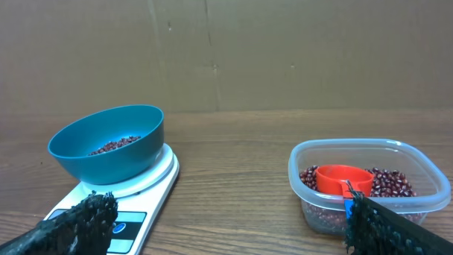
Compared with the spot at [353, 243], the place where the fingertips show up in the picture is higher.
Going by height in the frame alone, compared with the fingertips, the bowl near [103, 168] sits higher.
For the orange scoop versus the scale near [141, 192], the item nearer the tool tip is the orange scoop.
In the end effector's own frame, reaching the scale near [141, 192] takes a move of 13.6 centimetres left, 16.9 centimetres down and 20.0 centimetres forward.
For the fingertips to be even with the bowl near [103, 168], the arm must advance 18.8 centimetres.
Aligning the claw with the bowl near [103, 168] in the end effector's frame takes 17.4 centimetres left and 11.9 centimetres down.
